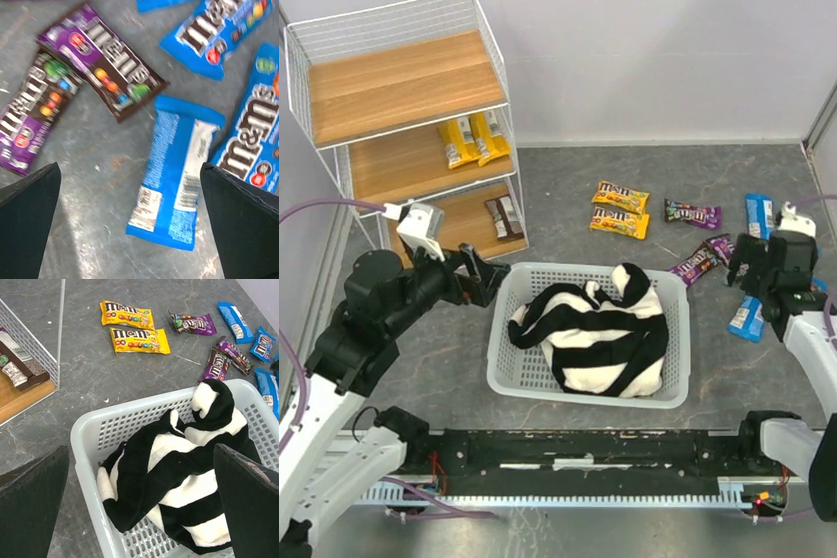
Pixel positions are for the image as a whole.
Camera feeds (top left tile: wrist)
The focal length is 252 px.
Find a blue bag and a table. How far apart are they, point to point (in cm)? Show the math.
Blue bag: pixel (176, 168), depth ≈ 21.9 cm
Table: pixel (102, 157), depth ≈ 24.8 cm
Gap across the image ≈ 6.8 cm
Depth gap = 24.8 − 21.9 = 2.9 cm
Distance = √(gap across the image² + depth gap²) = √(6.8² + 2.9²) = 7.4 cm
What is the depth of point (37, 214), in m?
0.11
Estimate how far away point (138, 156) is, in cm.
24.5
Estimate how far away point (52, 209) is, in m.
0.13
